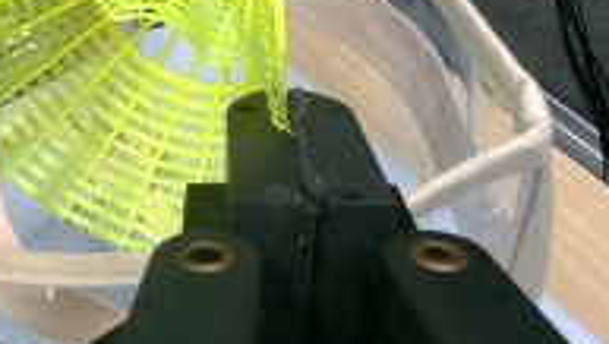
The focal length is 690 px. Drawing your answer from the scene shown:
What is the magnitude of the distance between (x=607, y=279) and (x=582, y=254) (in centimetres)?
1.7

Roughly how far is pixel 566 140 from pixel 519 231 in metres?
1.13

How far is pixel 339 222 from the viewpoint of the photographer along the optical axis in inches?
3.18

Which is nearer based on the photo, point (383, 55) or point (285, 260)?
point (285, 260)

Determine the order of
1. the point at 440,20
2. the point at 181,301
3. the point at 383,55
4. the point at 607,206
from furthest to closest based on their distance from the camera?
1. the point at 607,206
2. the point at 383,55
3. the point at 440,20
4. the point at 181,301

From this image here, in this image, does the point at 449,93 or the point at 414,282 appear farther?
the point at 449,93

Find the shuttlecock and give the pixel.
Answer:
(112, 86)

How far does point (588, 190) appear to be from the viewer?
0.42 m

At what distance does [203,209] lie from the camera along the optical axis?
0.09m

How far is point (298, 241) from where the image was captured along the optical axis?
0.268 ft

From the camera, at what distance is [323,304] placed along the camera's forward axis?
83mm

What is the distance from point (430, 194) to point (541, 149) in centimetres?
2.7

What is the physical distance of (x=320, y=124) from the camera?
0.10 m

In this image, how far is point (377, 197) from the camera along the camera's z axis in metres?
0.08

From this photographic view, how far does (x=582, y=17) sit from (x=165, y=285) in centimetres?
150.0

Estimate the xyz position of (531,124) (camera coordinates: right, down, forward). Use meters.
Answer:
(0.045, -0.010, 0.144)

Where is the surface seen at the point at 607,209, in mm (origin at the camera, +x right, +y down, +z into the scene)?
(169, 20, 411)

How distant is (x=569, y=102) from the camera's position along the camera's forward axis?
50.57 inches
